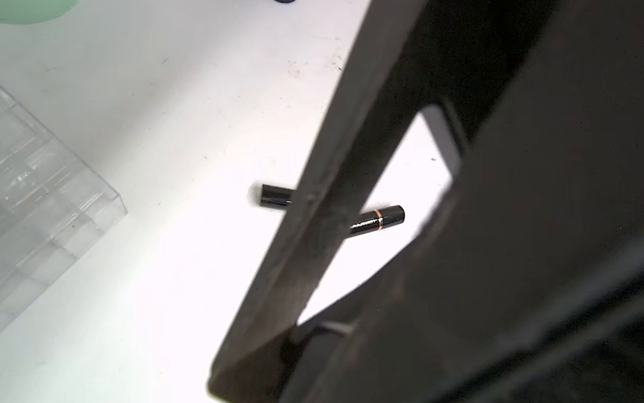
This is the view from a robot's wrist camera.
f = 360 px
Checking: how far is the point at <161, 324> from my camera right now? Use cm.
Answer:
Around 29 centimeters.
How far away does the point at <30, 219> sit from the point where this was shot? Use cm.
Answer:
Around 29 centimeters.
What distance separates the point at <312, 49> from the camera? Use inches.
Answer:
Around 17 inches.
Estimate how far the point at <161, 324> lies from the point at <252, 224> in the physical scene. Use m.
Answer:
Around 0.11 meters.
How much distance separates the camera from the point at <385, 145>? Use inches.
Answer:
Around 2 inches.
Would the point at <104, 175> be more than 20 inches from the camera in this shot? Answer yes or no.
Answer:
No.
